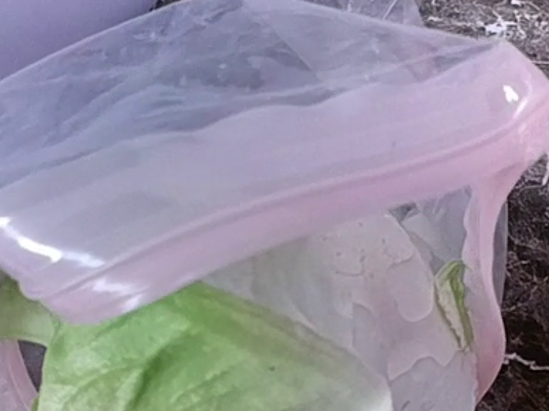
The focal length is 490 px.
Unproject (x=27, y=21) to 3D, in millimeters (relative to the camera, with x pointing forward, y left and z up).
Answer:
(473, 274, 212)

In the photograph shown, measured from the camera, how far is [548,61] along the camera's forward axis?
1.038 ft

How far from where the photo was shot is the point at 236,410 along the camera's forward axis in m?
0.06

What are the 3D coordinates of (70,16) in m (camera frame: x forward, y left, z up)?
(0.508, 0.236, 0.226)

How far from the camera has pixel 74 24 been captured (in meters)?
0.52

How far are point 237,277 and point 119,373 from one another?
0.074 feet

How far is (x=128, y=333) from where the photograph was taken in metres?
0.06

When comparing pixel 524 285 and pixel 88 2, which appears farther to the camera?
pixel 88 2

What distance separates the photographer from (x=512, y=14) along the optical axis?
0.34m

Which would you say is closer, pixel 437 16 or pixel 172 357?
pixel 172 357

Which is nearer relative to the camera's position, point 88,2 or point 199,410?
point 199,410

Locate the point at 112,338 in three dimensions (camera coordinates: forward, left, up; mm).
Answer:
(63, 22, -18)

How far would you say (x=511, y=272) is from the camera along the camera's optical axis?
0.895 ft

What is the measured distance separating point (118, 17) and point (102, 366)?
0.58 metres

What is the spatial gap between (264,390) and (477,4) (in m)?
0.39

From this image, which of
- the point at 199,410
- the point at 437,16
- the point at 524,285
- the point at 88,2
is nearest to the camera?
the point at 199,410

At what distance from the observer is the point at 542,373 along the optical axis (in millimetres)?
241

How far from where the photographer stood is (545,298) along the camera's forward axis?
25.8 cm

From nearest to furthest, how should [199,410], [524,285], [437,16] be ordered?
[199,410] < [524,285] < [437,16]

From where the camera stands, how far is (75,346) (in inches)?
2.44

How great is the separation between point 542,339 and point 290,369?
24.6cm

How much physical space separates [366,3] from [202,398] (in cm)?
39.9

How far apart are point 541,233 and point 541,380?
0.296 ft
